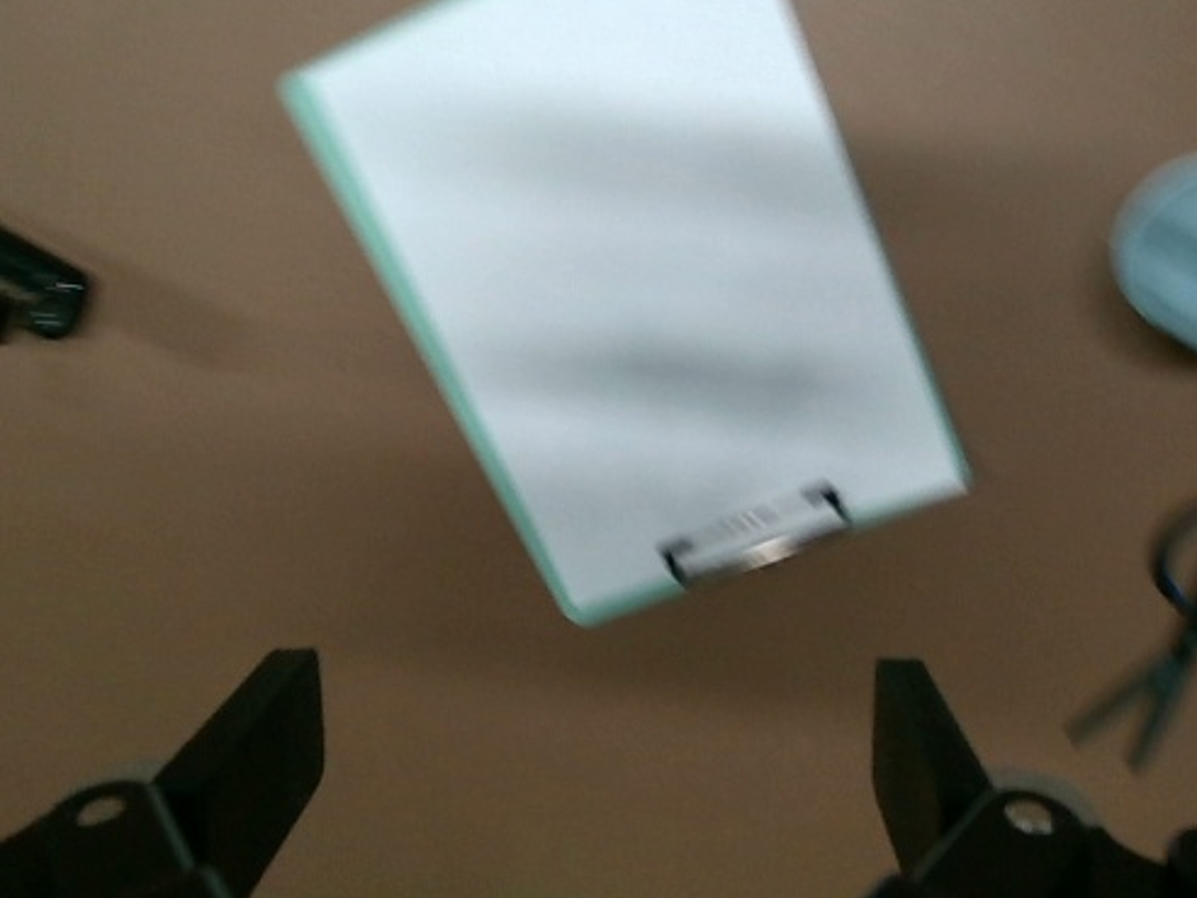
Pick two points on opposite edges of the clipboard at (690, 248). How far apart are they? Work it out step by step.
Actual size ≈ 22.3 cm
Edge pixels: (436, 380), (847, 168)
Size in the image = √((847 − 436)² + (380 − 168)²) = 462 px
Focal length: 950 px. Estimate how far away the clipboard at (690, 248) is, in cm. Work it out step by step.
Distance = focal length × actual size ÷ size in the image = 950 × 22.3 ÷ 462 = 45.9 cm
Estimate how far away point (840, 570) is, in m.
0.49
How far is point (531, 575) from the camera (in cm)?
49.8
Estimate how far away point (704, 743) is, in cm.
52.3
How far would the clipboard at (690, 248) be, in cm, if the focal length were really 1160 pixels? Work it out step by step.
Distance = focal length × actual size ÷ size in the image = 1160 × 22.3 ÷ 462 = 56.0 cm
